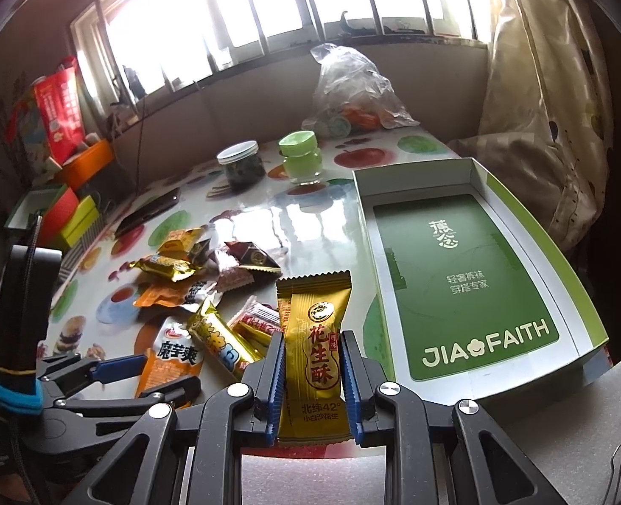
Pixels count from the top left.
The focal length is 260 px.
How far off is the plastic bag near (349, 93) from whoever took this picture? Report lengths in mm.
424 mm.

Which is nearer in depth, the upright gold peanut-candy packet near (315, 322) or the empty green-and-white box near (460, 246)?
The upright gold peanut-candy packet.

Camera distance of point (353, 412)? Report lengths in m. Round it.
0.07 m.

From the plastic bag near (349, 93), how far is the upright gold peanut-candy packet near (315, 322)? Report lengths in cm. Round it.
46 cm.

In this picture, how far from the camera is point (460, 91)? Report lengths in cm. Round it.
50 cm.

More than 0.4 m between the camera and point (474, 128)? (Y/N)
Y.

